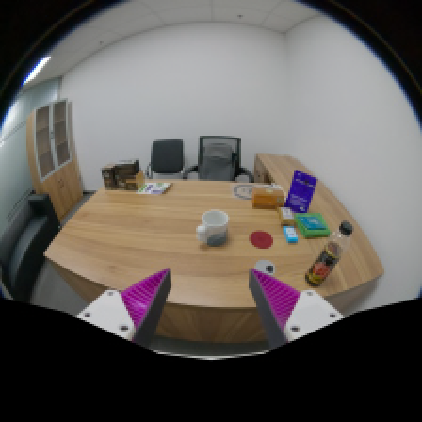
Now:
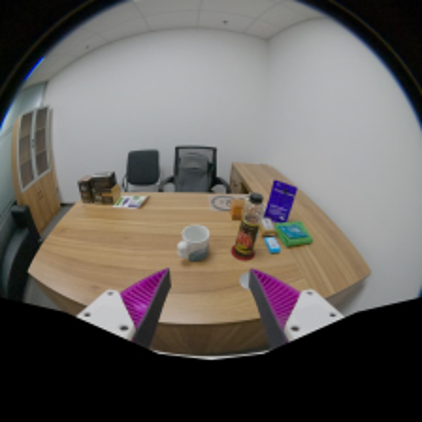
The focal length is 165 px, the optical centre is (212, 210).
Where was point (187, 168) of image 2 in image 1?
[211, 157]
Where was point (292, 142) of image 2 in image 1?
[315, 134]
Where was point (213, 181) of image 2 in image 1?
[237, 171]
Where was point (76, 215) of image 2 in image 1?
[98, 201]
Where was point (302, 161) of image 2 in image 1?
[324, 153]
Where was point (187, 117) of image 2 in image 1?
[211, 108]
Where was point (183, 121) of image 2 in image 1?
[207, 111]
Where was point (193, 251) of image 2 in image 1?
[211, 235]
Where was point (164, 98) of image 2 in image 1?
[187, 90]
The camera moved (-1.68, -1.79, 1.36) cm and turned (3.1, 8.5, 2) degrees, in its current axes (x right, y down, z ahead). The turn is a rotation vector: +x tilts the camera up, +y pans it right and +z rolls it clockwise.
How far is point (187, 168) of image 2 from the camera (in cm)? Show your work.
In image 1: (211, 157)
Lens distortion: small
Corrected for the turn = (211, 157) rotated by (-3.1, -8.5, -2) degrees = (185, 167)
Parallax in x = 185 - 187 = -2 px, too small to triangulate
Depth ≈ 147.0 cm
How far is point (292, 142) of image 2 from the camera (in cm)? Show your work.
In image 1: (315, 134)
Lens distortion: too large to triangulate
Depth ≈ 127.3 cm
